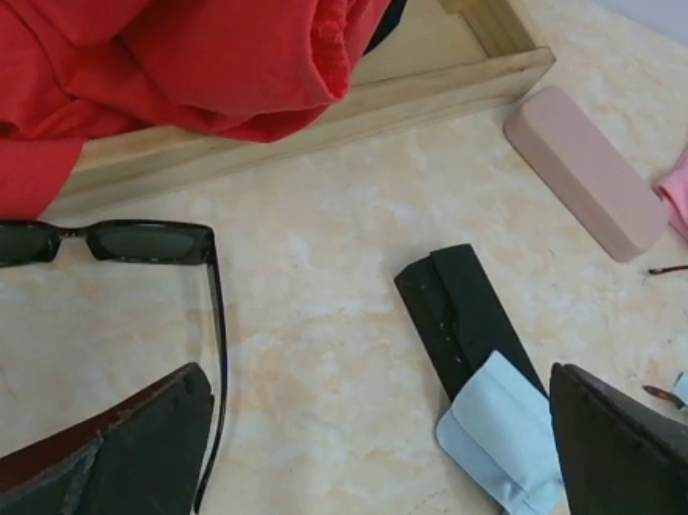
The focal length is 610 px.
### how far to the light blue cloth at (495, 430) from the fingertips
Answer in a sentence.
The light blue cloth at (495, 430) is 0.242 m away.

